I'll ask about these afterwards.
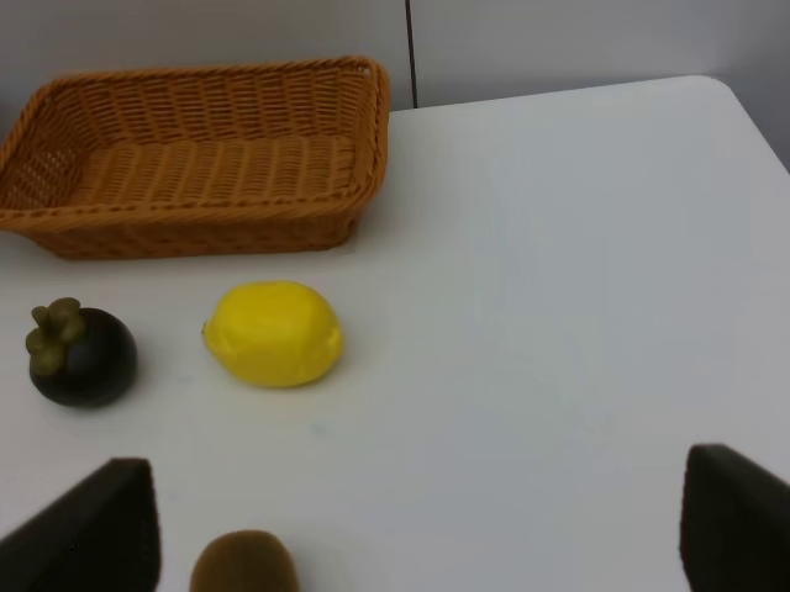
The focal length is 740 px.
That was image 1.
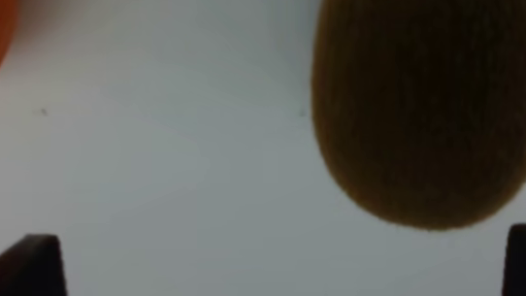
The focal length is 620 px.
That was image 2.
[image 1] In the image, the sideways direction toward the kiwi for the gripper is left.
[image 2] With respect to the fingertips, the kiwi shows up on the right side of the frame.
